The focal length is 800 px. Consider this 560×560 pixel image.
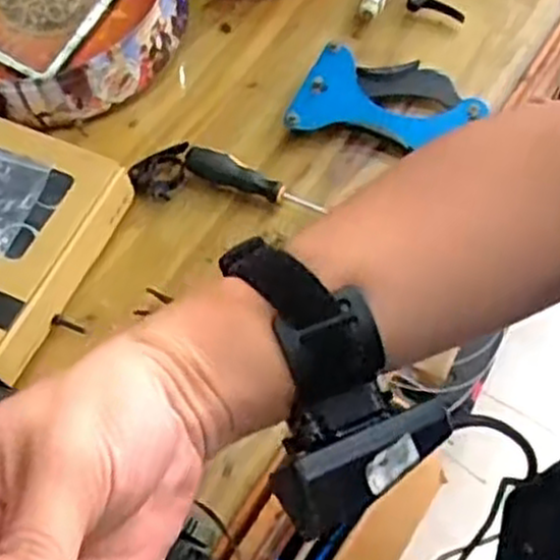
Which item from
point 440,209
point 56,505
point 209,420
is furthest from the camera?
point 440,209

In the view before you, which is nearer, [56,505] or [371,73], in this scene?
[56,505]

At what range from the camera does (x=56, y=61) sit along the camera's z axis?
0.794 metres

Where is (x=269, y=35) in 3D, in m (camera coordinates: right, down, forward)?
(-0.012, -0.279, 0.894)

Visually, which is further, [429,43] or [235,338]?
[429,43]

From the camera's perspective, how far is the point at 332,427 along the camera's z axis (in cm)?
30.8

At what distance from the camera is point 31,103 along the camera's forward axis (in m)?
0.806

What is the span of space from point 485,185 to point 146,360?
0.487 feet

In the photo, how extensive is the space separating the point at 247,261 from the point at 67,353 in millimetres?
466

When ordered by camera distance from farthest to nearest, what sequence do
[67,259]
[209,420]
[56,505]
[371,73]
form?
[371,73], [67,259], [209,420], [56,505]

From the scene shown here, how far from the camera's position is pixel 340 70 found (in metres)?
0.831

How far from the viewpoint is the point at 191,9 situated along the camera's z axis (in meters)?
0.896

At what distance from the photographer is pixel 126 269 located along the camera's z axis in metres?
0.768

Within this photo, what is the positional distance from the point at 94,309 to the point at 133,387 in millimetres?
505

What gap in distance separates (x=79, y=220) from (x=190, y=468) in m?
0.524

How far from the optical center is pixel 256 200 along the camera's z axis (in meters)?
0.784

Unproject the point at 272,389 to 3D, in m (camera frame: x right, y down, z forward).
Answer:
(-0.003, 0.038, 0.289)

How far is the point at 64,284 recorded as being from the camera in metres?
0.746

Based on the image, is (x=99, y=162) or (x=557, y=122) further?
(x=99, y=162)

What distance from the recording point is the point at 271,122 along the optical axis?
33.80 inches

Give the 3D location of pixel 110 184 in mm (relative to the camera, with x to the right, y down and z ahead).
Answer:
(-164, -92, 767)

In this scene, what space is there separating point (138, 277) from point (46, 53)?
0.257 metres

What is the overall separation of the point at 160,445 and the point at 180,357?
3.5 centimetres
